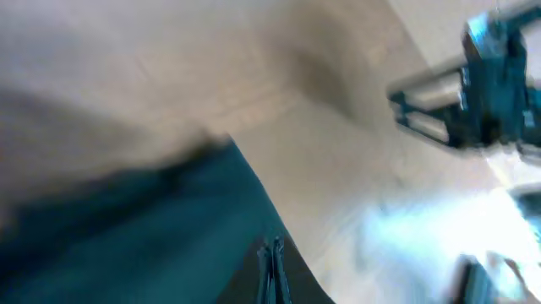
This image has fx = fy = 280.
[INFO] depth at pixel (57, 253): 0.181 m
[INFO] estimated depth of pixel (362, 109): 0.457 m
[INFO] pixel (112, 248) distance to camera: 0.198 m
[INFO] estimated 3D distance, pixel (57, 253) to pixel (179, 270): 0.084 m
